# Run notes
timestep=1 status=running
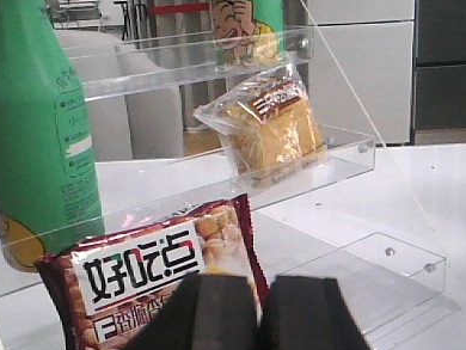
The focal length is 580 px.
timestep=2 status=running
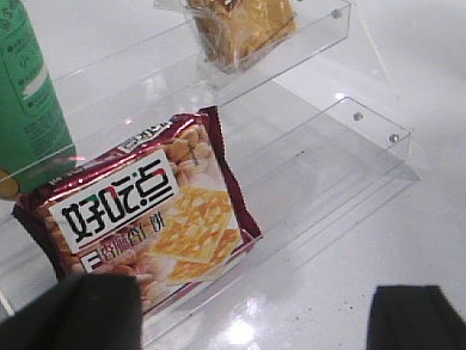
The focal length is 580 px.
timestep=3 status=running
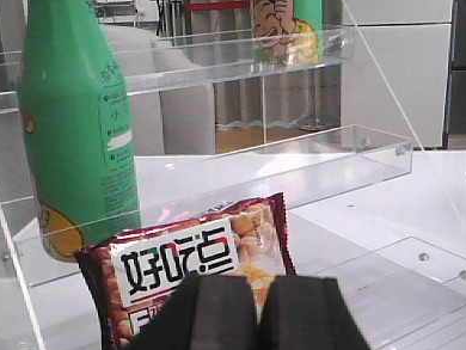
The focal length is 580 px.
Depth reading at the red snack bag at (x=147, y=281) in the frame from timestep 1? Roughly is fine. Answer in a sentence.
I'd estimate 357mm.
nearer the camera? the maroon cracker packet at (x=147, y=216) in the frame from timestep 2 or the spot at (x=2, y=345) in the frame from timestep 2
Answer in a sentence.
It's the spot at (x=2, y=345) in the frame from timestep 2.
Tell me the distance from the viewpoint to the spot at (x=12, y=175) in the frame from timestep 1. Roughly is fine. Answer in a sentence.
It's 358mm away.
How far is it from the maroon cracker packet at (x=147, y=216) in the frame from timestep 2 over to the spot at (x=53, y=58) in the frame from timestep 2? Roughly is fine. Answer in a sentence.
The distance is about 402mm.
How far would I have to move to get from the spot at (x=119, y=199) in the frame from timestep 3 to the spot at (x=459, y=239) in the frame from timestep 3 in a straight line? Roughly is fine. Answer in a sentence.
My estimate is 387mm.
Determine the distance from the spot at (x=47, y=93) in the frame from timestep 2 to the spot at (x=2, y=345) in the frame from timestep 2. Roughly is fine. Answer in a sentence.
It's about 300mm.
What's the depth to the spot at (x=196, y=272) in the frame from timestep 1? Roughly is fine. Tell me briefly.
Somewhere near 373mm.
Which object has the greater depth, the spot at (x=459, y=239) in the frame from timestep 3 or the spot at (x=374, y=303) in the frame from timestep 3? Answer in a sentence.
That's the spot at (x=459, y=239) in the frame from timestep 3.
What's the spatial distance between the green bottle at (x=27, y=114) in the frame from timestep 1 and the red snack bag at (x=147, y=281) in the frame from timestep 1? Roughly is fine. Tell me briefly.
Looks like 120mm.
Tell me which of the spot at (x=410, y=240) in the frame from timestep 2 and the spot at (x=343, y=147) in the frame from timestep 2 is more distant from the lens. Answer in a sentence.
The farther one is the spot at (x=343, y=147) in the frame from timestep 2.
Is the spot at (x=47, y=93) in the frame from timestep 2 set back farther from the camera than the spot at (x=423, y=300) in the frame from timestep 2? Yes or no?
Yes
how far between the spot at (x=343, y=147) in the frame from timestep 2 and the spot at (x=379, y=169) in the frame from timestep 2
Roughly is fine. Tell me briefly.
43mm
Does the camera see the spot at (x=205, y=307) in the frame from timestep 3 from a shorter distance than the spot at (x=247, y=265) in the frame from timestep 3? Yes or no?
Yes
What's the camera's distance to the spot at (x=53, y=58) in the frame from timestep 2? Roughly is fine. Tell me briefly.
715mm.
